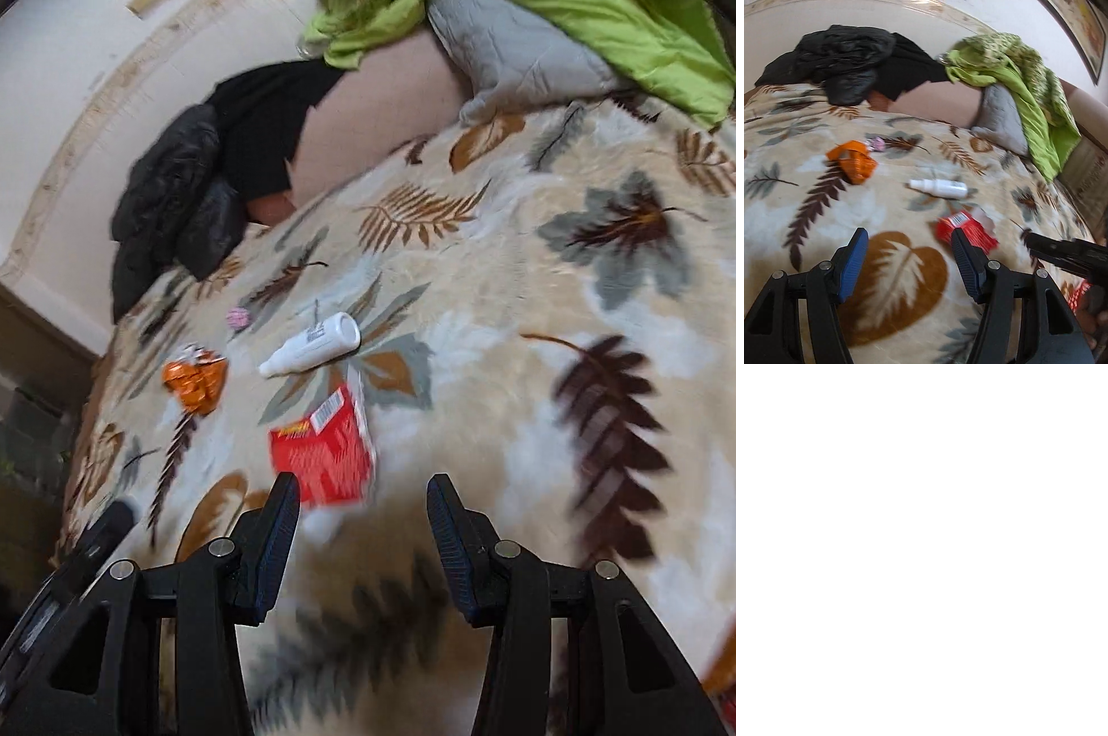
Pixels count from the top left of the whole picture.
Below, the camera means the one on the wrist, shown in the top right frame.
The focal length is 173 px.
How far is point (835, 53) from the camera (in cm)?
40.9
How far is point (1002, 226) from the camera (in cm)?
28.6
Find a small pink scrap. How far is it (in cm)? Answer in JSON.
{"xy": [878, 144], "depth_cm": 33.2}
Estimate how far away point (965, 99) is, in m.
0.634
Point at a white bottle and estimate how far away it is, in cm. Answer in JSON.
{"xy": [939, 188], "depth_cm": 28.2}
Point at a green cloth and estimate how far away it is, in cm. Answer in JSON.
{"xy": [1022, 95], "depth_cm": 55.9}
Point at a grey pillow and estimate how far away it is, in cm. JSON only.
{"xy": [1000, 120], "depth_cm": 57.4}
